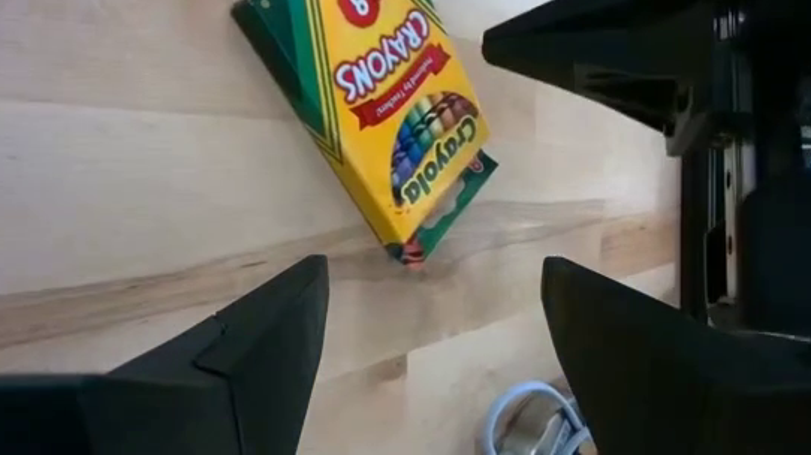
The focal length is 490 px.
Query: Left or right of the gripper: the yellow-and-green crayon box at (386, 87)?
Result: Left
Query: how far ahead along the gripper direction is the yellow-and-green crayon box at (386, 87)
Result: Around 0.075 metres
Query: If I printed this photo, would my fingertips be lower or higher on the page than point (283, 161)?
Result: Lower
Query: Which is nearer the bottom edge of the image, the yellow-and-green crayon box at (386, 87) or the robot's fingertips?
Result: The robot's fingertips
